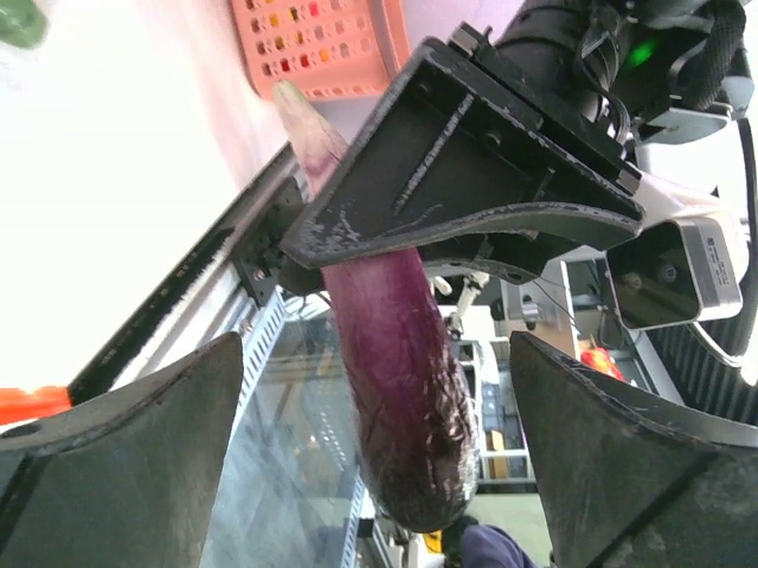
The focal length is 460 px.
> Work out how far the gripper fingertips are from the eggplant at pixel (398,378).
roughly 1.4 cm
